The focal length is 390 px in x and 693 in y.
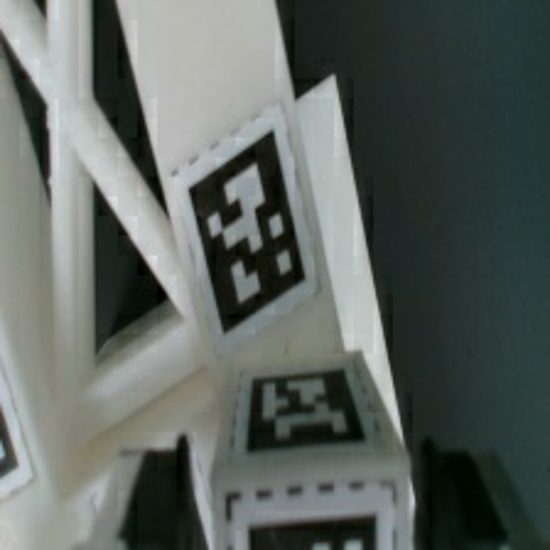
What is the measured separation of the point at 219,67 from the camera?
8.5 cm

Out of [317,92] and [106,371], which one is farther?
[317,92]

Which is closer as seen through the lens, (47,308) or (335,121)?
(47,308)

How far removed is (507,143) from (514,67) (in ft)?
0.065

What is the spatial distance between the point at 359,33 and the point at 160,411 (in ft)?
0.429

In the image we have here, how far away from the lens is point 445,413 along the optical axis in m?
0.202

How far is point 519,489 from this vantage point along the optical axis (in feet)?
0.685

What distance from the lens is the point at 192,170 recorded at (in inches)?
3.42

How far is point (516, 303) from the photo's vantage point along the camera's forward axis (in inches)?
7.70

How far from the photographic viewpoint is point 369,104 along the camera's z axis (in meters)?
0.181

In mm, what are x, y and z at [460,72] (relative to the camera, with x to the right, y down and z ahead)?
(84, -52, 180)

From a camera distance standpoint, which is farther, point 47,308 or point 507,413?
point 507,413

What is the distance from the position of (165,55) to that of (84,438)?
58mm

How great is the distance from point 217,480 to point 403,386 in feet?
0.518

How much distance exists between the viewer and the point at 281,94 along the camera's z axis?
86 mm

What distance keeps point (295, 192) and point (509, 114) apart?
0.145 m

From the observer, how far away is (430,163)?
0.608 ft

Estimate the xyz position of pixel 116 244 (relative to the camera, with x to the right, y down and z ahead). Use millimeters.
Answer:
(-77, -7, 185)

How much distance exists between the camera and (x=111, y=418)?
9.9 centimetres

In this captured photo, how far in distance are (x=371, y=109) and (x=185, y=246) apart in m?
0.119

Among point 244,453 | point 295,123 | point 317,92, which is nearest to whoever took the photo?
point 244,453

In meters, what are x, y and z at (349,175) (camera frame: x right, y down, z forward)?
(0.029, -0.022, 0.156)

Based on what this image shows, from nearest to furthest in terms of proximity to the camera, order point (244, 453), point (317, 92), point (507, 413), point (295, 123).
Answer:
point (244, 453) < point (295, 123) < point (317, 92) < point (507, 413)
